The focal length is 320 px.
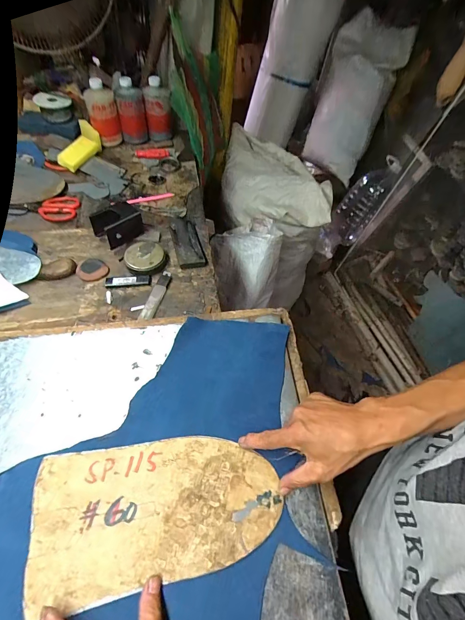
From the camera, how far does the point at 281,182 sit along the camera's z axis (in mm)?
1088

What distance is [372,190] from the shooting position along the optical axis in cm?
152.5

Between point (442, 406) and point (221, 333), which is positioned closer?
point (442, 406)

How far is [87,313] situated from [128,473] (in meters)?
0.283

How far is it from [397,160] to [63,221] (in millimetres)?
1413

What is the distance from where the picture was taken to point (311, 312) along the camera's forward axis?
1711mm

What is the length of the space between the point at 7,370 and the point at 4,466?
0.444 feet

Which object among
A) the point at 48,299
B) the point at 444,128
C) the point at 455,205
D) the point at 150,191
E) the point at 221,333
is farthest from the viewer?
the point at 455,205

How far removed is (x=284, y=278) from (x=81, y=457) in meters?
1.096

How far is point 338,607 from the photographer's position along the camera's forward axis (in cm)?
33.2

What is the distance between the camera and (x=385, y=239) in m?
1.698

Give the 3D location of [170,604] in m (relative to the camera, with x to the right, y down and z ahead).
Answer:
(-0.064, 0.302, 0.326)

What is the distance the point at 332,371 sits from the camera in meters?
1.538

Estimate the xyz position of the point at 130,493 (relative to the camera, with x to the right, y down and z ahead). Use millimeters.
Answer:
(-123, 220, 381)

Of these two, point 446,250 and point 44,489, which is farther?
point 446,250

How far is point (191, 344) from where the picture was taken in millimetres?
494

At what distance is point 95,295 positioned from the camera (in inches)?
22.95

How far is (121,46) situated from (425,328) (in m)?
1.658

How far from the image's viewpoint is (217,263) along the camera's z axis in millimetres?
1005

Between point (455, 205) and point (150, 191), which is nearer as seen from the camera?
point (150, 191)

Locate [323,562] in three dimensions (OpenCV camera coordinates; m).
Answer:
(0.101, 0.279, 0.353)

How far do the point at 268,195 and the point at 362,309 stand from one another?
2.955ft

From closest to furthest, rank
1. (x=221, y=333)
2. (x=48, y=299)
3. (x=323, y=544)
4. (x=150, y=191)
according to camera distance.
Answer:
(x=323, y=544)
(x=221, y=333)
(x=48, y=299)
(x=150, y=191)
